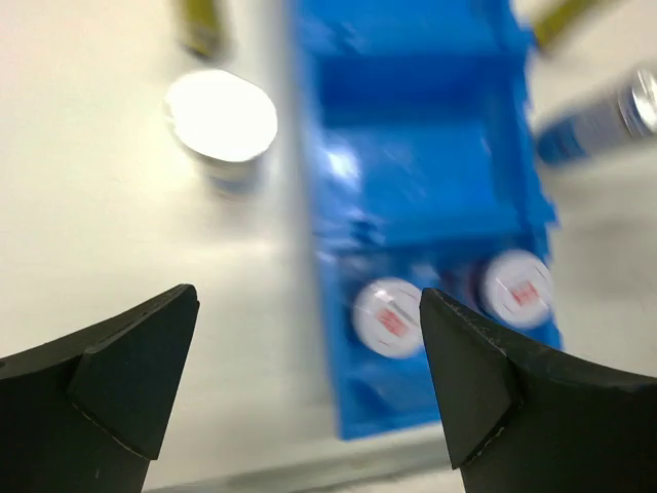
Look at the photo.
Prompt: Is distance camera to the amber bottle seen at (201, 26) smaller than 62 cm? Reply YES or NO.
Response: YES.

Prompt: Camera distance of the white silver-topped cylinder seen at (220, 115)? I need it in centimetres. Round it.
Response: Its depth is about 25 cm.

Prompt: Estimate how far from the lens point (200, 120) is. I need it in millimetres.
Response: Approximately 247 mm.

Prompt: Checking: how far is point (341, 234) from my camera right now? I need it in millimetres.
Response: 297 mm or so.

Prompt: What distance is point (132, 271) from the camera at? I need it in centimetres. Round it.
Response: 38 cm.

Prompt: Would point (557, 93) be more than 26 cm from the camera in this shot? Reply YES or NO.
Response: YES.

